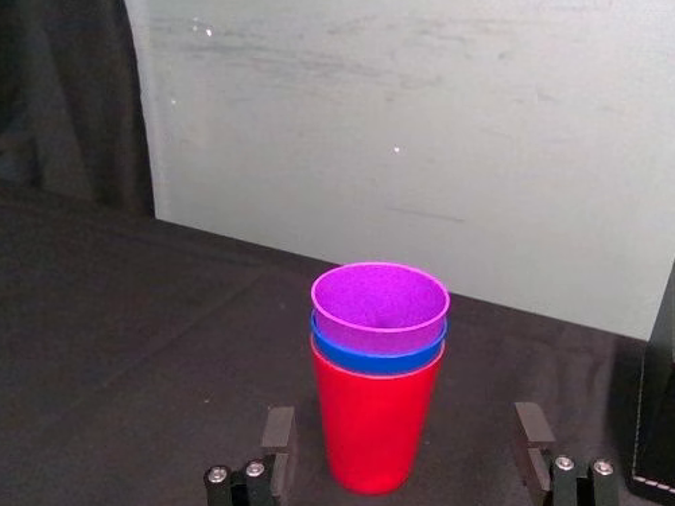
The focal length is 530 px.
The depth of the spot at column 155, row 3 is 85 cm.
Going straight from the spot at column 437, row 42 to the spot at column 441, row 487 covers 57 cm.
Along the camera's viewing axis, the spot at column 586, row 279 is 69 cm out.
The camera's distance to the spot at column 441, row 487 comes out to 27 cm.
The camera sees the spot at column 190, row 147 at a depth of 93 cm.
